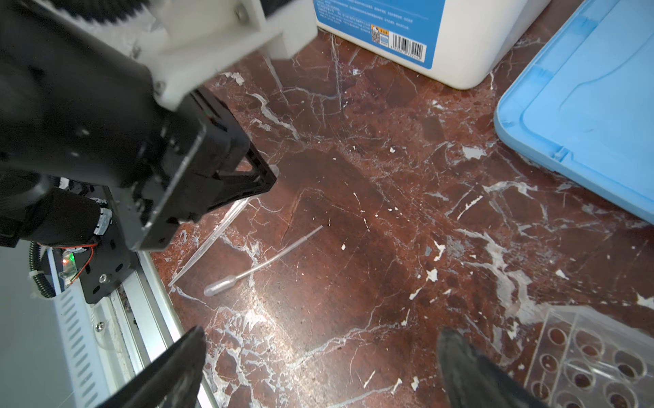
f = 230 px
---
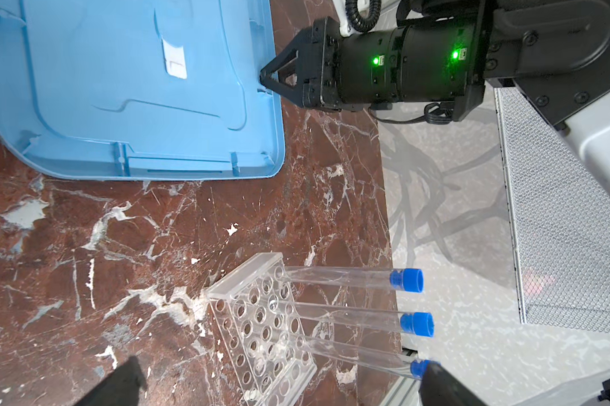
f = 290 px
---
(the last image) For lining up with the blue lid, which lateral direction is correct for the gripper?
left

